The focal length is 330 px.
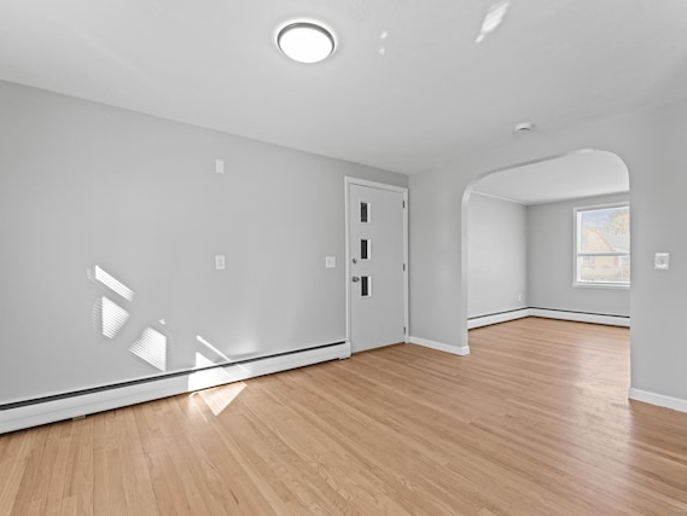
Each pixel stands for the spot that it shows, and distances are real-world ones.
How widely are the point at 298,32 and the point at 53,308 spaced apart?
2517mm

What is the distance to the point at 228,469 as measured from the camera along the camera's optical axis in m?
1.87

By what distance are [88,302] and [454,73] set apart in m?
3.13

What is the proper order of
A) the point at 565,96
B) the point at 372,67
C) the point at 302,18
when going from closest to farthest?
the point at 302,18 → the point at 372,67 → the point at 565,96

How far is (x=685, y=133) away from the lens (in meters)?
2.51

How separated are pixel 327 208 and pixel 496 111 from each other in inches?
77.9

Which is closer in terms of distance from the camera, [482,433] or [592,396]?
[482,433]

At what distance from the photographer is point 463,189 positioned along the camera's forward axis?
4085 millimetres

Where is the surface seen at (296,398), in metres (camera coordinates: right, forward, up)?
(-0.40, 2.84, -1.20)

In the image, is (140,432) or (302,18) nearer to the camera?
(302,18)

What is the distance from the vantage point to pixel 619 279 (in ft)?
19.7

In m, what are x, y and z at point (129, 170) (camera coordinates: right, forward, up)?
(-1.75, 2.72, 0.71)

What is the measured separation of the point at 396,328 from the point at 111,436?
3.33 meters

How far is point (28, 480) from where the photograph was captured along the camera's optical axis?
70.6 inches

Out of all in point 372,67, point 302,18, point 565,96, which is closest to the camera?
point 302,18

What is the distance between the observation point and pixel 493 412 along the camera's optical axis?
2521 millimetres

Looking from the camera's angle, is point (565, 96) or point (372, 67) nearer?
point (372, 67)

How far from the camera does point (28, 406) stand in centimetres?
230

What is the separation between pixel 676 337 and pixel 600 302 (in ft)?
13.7

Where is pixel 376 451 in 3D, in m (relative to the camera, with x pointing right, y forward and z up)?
(0.20, 2.02, -1.18)

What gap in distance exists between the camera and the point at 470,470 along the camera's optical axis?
182 centimetres

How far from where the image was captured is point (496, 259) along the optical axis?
6455 millimetres

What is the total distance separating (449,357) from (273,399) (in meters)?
2.25
